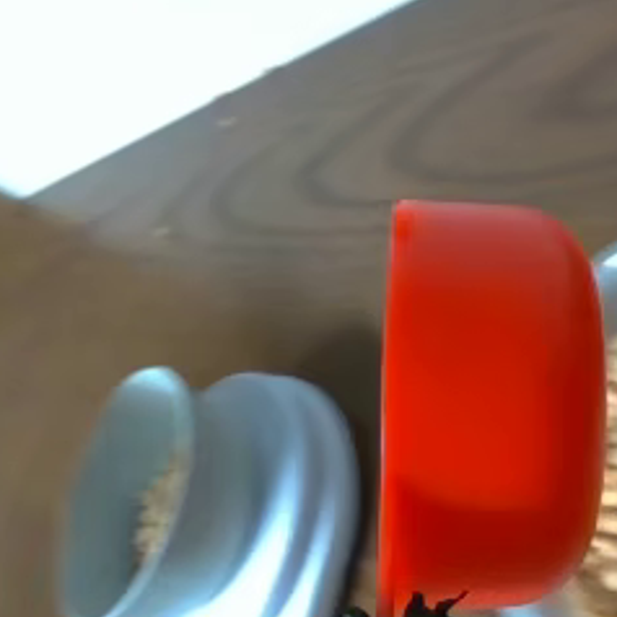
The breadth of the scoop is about 0.027 m.
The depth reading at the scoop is 0.100 m.
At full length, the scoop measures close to 0.052 m.
